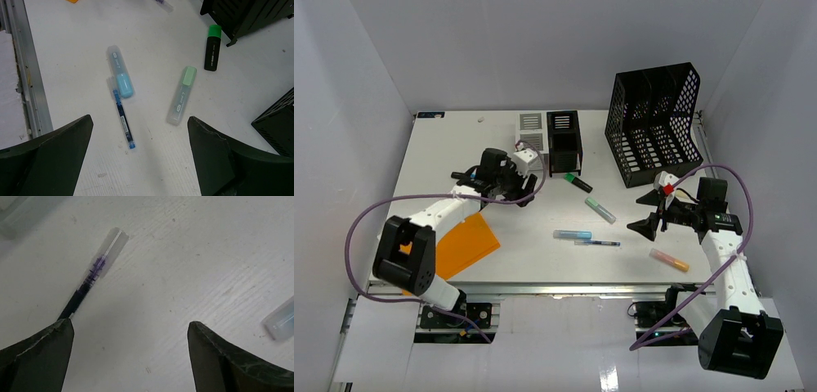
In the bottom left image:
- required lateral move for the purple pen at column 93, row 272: left
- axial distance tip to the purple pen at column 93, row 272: 3.3 in
